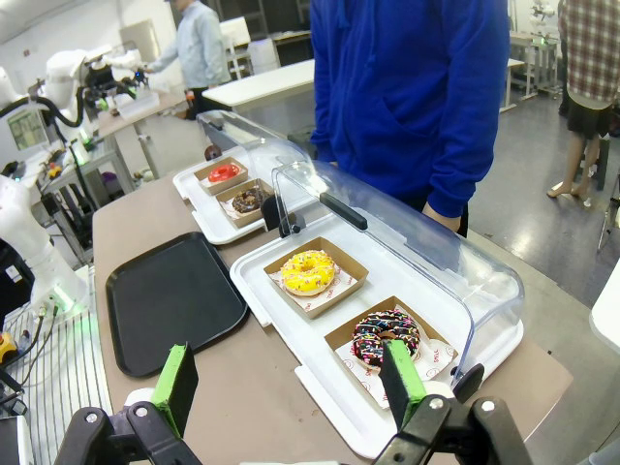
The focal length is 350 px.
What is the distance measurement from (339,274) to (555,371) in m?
0.390

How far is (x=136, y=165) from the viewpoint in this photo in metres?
3.192

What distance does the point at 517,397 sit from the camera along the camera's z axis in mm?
378

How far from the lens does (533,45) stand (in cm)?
330.3

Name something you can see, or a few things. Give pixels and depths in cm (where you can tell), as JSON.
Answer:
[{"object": "yellow donut", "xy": [307, 271], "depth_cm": 59.2}, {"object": "chocolate sprinkled donut", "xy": [387, 335]}]

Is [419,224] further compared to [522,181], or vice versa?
[522,181]

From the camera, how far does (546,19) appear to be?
3.210 meters

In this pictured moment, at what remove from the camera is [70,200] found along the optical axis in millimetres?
1943

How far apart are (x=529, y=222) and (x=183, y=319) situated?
2133 mm

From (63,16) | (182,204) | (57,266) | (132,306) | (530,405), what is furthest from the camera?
(63,16)

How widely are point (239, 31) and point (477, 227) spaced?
3.187m

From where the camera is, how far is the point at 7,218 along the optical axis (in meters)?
0.550

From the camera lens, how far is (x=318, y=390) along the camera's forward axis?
43.2cm

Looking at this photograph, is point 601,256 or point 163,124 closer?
point 601,256

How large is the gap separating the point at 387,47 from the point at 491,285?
0.415m

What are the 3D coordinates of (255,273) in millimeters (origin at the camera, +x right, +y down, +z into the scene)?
(-102, 63, 644)

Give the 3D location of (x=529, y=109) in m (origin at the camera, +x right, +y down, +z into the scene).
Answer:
(2.620, -1.555, 3.414)

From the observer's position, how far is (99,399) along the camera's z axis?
1.933ft
